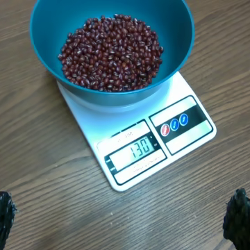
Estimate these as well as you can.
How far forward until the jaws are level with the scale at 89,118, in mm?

Around 179 mm to go.

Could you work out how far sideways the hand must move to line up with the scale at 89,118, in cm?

4 cm to the left, approximately.

